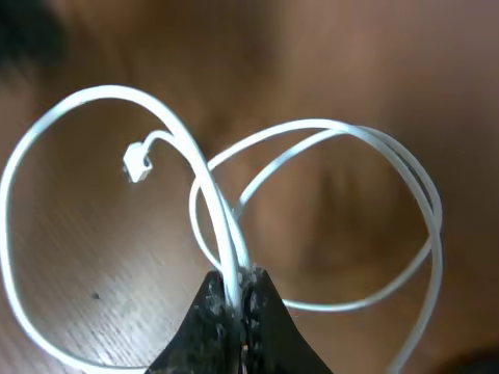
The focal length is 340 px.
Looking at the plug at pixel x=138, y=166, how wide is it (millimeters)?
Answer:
18 millimeters.
